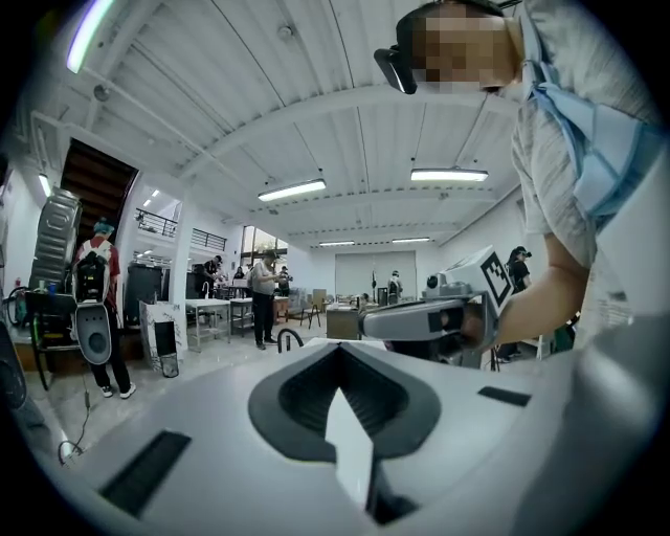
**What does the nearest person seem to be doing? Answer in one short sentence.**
The person seems to be using a hand-held device, but the exact task isn't clear.

**Which is the more faraway one, the hall located at [262, 299] or the surface at [290, 209]?**
surface at [290, 209]

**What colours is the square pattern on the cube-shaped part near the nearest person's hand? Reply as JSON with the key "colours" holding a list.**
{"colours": ["black", "white"]}

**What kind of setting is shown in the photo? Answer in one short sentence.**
It is a large indoor hall or workshop with a white ceiling and strip lights.

